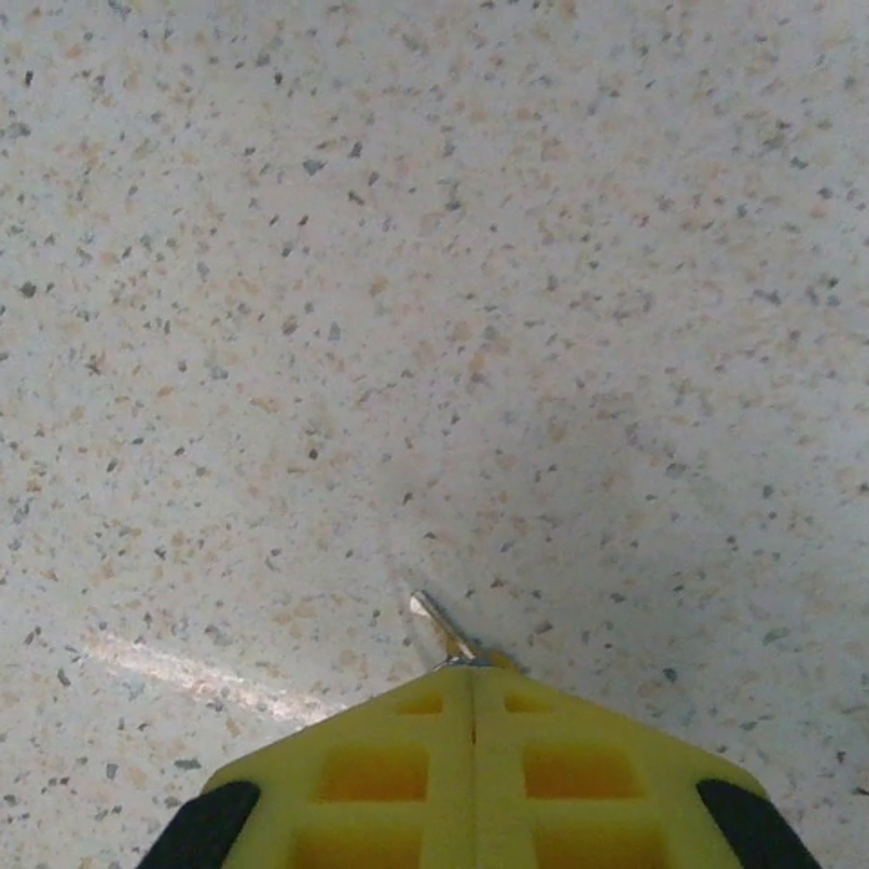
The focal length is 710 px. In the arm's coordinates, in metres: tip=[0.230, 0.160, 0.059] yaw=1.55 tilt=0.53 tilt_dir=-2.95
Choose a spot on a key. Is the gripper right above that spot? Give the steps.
Key: pixel (446, 630)
Where the gripper would land: (503, 628)
Error right in the image ≈ -0.011 m
Error up in the image ≈ 0.000 m
Image right, in the arm's axes = (cos(yaw), sin(yaw)) = (cos(1.55), sin(1.55)) = (0.021, 1.000)
Image up, in the arm's axes = (-sin(yaw), cos(yaw)) = (-1.000, 0.021)
Move = error right × image right + error up × image up = -0.011 × (0.021, 1.000) + 0.000 × (-1.000, 0.021) = (0.000, -0.011) m
Goal = tip + move = (0.230, 0.160) + (0.000, -0.011) = (0.230, 0.149) m
Distance to move = √(0.000² + (-0.011)²) = 0.011 m
Lined up (within 0.02 m)? 0.011 < 0.02, so yes
